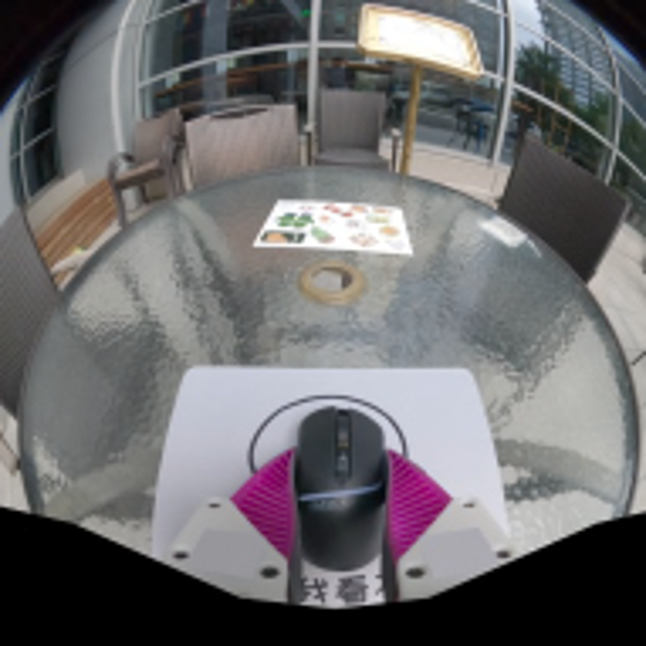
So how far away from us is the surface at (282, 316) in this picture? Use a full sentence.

The distance from the camera to the surface at (282, 316) is 30.5 cm.

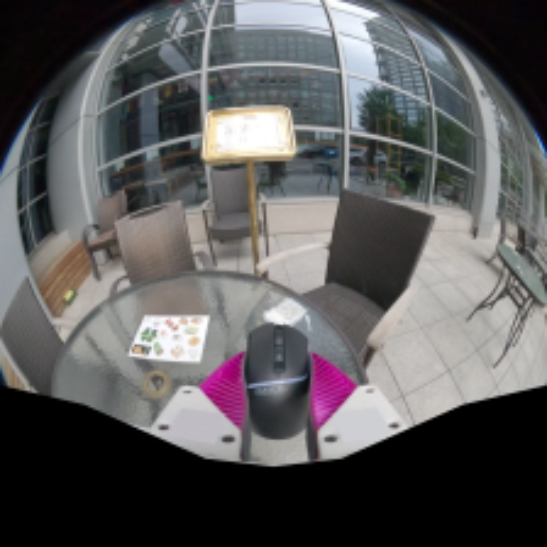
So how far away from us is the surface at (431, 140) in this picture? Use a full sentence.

The distance from the camera to the surface at (431, 140) is 220.4 cm.

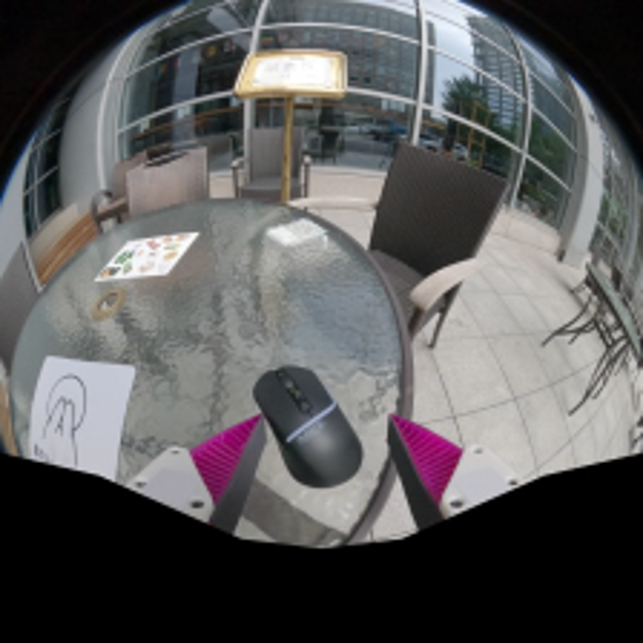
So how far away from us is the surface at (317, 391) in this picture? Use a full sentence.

The distance from the camera to the surface at (317, 391) is 20.3 cm.

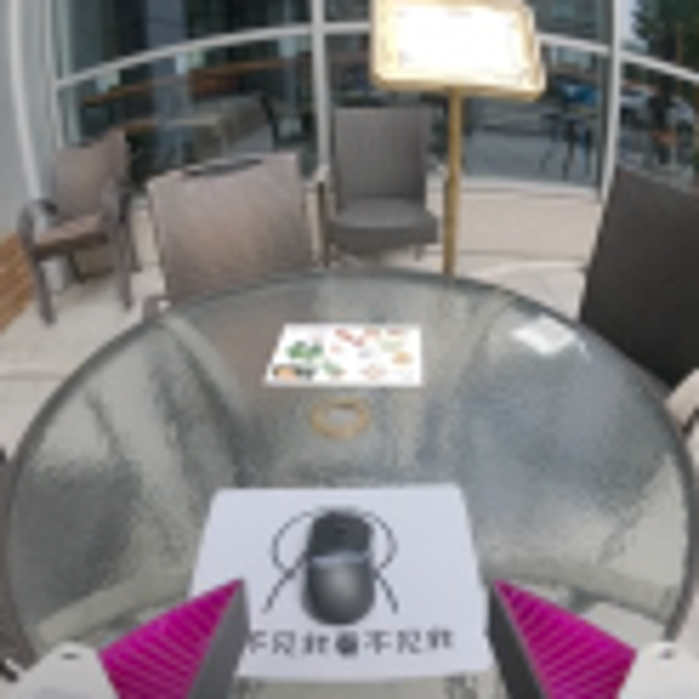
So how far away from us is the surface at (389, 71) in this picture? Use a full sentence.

The distance from the camera to the surface at (389, 71) is 107.5 cm.

